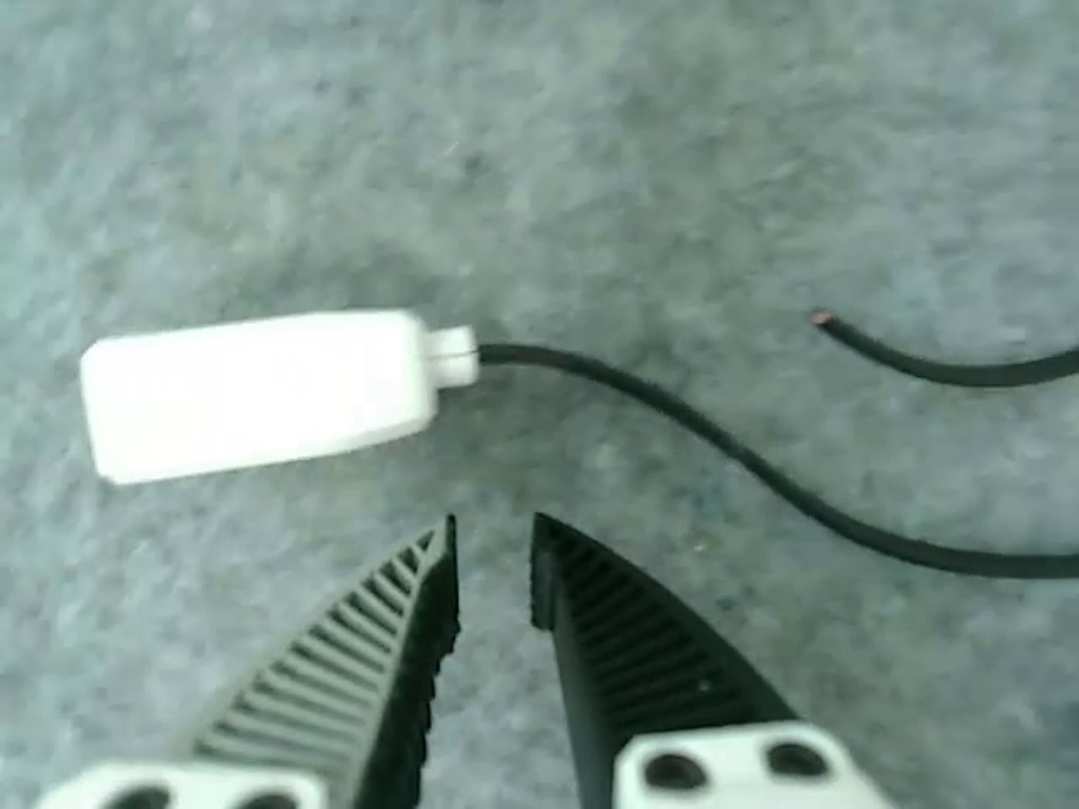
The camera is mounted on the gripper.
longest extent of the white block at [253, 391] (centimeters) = 6
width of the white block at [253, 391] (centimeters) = 2
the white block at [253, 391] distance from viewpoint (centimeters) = 11
